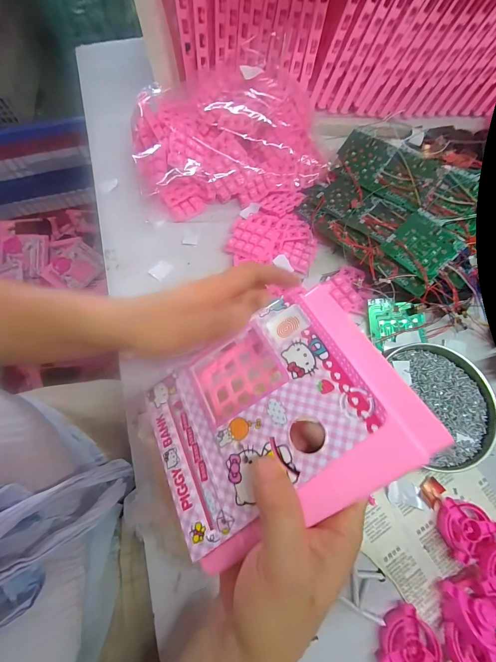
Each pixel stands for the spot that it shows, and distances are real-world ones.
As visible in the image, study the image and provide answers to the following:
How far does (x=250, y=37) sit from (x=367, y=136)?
0.668 feet

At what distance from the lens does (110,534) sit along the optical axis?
0.30 meters

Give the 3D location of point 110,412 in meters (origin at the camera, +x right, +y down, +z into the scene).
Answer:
(-0.191, 0.113, 0.402)

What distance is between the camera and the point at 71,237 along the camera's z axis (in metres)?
1.03

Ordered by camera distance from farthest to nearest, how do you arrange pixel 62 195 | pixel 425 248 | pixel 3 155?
pixel 62 195 > pixel 3 155 > pixel 425 248

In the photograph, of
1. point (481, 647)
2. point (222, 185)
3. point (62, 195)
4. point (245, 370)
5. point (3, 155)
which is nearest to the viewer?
point (245, 370)

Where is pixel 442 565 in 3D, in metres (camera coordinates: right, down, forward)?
(0.197, 0.237, 0.293)

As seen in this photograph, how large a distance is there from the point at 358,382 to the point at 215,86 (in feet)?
1.50

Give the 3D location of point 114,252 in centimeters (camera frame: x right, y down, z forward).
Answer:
(-18.3, -10.7, 39.7)

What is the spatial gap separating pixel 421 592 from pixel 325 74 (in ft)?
2.16

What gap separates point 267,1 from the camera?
36.3cm

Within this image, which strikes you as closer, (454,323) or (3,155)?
(454,323)

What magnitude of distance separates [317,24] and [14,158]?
3.125ft

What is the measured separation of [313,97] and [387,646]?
27.10 inches

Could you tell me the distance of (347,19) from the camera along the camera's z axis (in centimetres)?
37.7

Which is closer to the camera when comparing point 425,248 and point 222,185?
point 425,248

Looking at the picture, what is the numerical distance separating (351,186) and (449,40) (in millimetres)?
214

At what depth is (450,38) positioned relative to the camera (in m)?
0.38

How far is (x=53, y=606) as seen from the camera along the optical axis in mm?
197

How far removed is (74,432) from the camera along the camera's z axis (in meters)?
0.36

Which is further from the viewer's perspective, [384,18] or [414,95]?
[414,95]

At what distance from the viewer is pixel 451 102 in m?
0.45

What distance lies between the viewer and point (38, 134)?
2.811ft
